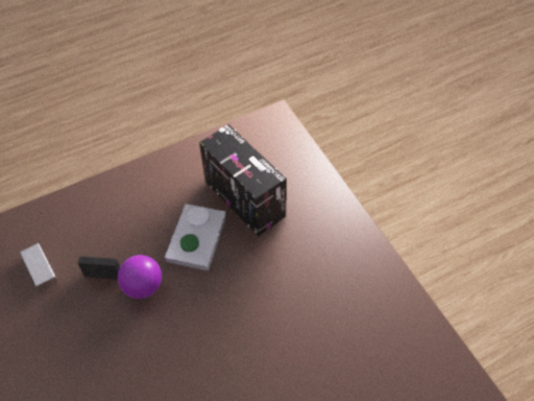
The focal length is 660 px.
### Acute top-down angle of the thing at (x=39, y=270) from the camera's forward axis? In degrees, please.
31°

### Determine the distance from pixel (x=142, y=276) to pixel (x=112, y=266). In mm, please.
64 mm

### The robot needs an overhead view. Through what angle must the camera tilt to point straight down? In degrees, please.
35°

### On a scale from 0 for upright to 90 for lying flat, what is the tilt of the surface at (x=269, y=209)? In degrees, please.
0°

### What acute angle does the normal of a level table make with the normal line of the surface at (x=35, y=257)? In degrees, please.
1°

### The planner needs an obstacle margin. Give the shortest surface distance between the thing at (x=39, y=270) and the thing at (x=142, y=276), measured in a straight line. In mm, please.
106 mm

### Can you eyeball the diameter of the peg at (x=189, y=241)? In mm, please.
31 mm

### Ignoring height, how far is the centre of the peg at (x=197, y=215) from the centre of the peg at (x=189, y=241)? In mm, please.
49 mm

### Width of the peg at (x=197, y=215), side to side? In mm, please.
36 mm

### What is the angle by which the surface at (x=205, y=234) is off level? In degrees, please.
0°

